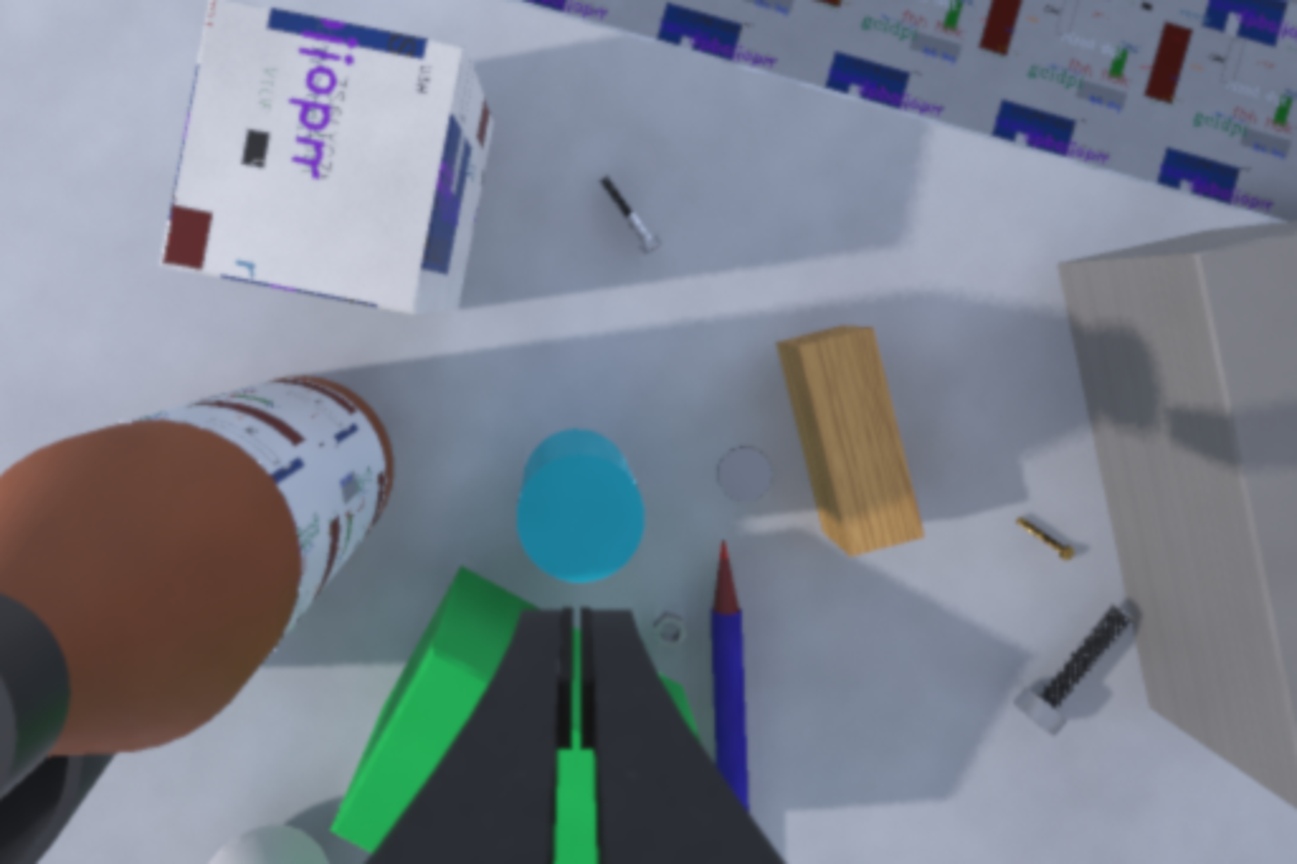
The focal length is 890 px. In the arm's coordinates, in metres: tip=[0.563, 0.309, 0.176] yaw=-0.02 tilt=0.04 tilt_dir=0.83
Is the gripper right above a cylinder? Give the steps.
Cylinder: at (578, 508)
Where the gripper would land: (568, 505)
Error right in the image ~ 0.003 m
Error up in the image ~ -0.001 m
Image right, in the arm's axes = (cos(yaw), sin(yaw)) = (cos(-0.02), sin(-0.02)) = (1.000, -0.020)
Image up, in the arm's axes = (-sin(yaw), cos(yaw)) = (0.020, 1.000)
Move = error right * image right + error up * image up = 0.003 * (1.000, -0.020) + (-0.001) * (0.020, 1.000) = (0.003, -0.001) m
Goal = tip + move = (0.563, 0.309) + (0.003, -0.001) = (0.566, 0.308) m
Distance to move = sqrt(0.003**2 + (-0.001)**2) = 0.003 m
Lined up (within 0.02 m)? 0.003 < 0.02, so yes
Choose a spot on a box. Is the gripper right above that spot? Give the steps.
Box: at (330, 160)
Where the gripper would land: (568, 505)
Error right in the image ~ -0.056 m
Error up in the image ~ 0.090 m
Image right, in the arm's axes = (cos(yaw), sin(yaw)) = (cos(-0.02), sin(-0.02)) = (1.000, -0.020)
Image up, in the arm's axes = (-sin(yaw), cos(yaw)) = (0.020, 1.000)
Move = error right * image right + error up * image up = -0.056 * (1.000, -0.020) + 0.090 * (0.020, 1.000) = (-0.054, 0.091) m
Goal = tip + move = (0.563, 0.309) + (-0.054, 0.091) = (0.509, 0.400) m
Distance to move = sqrt((-0.054)**2 + 0.091**2) = 0.106 m
Lined up (within 0.02 m)? 0.106 >= 0.02, so no
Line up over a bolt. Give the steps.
Bolt: at (632, 219)
Where the gripper would land: (568, 505)
Error right in the image ~ 0.021 m
Error up in the image ~ 0.084 m
Image right, in the arm's axes = (cos(yaw), sin(yaw)) = (cos(-0.02), sin(-0.02)) = (1.000, -0.020)
Image up, in the arm's axes = (-sin(yaw), cos(yaw)) = (0.020, 1.000)
Move = error right * image right + error up * image up = 0.021 * (1.000, -0.020) + 0.084 * (0.020, 1.000) = (0.023, 0.084) m
Goal = tip + move = (0.563, 0.309) + (0.023, 0.084) = (0.586, 0.393) m
Distance to move = sqrt(0.023**2 + 0.084**2) = 0.087 m
Lined up before moving (within 0.02 m)? 0.087 >= 0.02, so no
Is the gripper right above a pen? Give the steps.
Pen: at (728, 682)
Where the gripper would land: (568, 505)
Error right in the image ~ 0.052 m
Error up in the image ~ -0.068 m
Image right, in the arm's axes = (cos(yaw), sin(yaw)) = (cos(-0.02), sin(-0.02)) = (1.000, -0.020)
Image up, in the arm's axes = (-sin(yaw), cos(yaw)) = (0.020, 1.000)
Move = error right * image right + error up * image up = 0.052 * (1.000, -0.020) + (-0.068) * (0.020, 1.000) = (0.051, -0.069) m
Goal = tip + move = (0.563, 0.309) + (0.051, -0.069) = (0.614, 0.240) m
Distance to move = sqrt(0.051**2 + (-0.069)**2) = 0.086 m
Lined up (within 0.02 m)? 0.086 >= 0.02, so no
